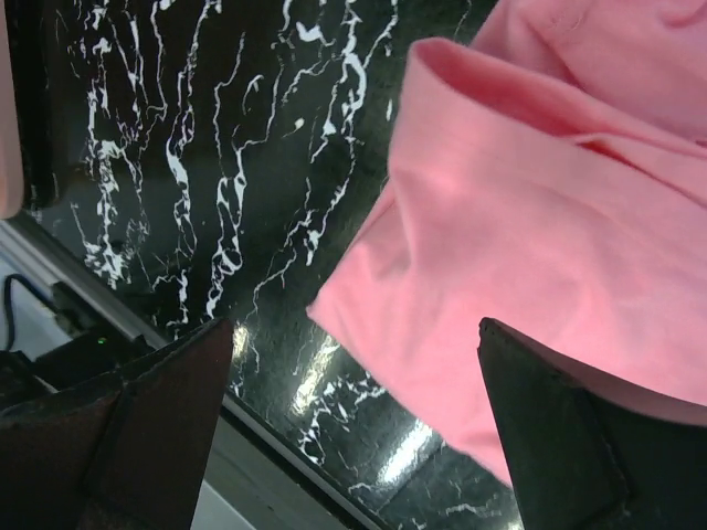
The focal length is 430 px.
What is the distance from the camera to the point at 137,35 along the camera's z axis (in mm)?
295

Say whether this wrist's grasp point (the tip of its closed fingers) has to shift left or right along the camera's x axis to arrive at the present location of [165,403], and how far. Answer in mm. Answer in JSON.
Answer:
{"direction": "left", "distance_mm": 42}

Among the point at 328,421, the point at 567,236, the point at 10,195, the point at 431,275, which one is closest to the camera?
the point at 567,236

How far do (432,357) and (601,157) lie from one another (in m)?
0.140

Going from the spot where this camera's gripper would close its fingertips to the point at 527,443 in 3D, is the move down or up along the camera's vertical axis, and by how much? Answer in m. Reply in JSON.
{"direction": "down", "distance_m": 0.024}

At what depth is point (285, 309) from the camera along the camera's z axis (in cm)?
32.1

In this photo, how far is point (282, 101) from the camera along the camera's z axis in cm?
25.6

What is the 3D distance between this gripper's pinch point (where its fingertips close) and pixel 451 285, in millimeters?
101

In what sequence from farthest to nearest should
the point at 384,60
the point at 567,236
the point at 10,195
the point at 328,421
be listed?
the point at 10,195, the point at 328,421, the point at 384,60, the point at 567,236

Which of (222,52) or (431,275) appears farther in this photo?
(222,52)

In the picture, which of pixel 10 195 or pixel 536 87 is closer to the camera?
pixel 536 87

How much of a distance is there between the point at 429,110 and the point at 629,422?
0.159m

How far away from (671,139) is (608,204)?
3.2 cm

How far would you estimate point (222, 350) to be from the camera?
0.457 feet

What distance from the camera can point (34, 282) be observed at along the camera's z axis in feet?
1.678

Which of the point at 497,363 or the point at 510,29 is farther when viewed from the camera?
the point at 510,29

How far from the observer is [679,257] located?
0.577ft

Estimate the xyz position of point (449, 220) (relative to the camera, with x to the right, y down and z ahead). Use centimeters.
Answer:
(4.7, -2.5, 22.4)

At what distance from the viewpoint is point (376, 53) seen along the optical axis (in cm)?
21.8

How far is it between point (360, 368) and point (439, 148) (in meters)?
0.166

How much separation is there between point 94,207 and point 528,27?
1.279 feet

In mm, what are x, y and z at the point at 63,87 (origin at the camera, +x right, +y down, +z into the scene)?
(-246, -152, 357)

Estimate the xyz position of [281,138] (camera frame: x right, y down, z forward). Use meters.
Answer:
(-0.047, -0.081, 0.267)

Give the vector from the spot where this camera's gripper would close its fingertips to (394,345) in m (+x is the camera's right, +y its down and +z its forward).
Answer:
(0.025, 0.028, 0.121)

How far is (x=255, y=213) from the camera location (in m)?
0.300

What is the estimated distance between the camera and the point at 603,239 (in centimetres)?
18.7

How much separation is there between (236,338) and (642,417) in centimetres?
33.5
